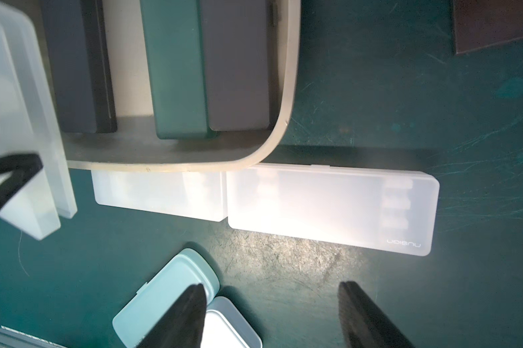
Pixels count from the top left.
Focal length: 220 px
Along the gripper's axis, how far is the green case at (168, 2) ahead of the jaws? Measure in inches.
7.9 in
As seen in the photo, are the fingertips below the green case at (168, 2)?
yes
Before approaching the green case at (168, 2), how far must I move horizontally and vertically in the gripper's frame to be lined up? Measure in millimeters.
left: 100 mm / up: 133 mm
